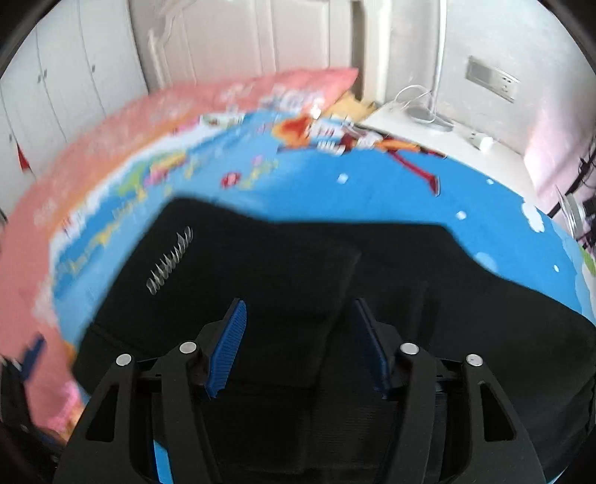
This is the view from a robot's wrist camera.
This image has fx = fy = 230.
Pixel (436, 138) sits 0.44m from the camera.
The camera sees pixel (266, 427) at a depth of 0.12m.
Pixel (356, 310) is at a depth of 0.10m.
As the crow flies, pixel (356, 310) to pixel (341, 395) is 0.07m.
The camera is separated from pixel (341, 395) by 0.13m.
